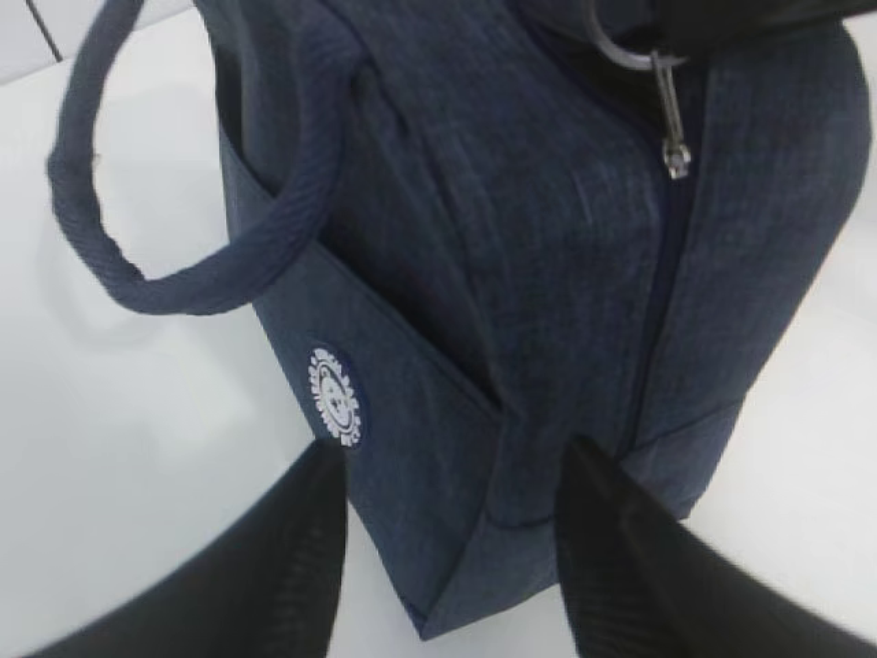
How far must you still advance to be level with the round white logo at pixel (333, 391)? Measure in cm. 9.7
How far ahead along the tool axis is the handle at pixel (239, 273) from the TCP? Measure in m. 0.062
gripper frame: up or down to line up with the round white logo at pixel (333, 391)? down
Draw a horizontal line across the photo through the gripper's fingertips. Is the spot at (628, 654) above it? no
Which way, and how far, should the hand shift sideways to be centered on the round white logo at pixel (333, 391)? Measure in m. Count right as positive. -0.038
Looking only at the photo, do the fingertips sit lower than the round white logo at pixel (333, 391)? yes
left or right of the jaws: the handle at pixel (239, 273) left
